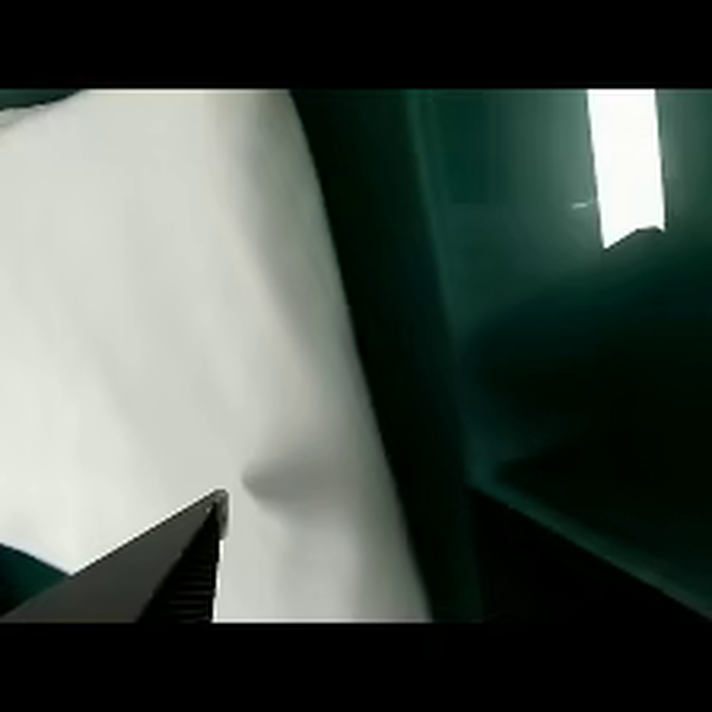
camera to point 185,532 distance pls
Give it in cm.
14.0 centimetres

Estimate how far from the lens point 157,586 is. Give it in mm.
121 millimetres

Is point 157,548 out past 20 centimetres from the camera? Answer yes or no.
No

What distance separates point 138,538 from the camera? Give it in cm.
13.7 centimetres

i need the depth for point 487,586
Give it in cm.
15.0 centimetres

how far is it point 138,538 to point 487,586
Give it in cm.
7.1 centimetres

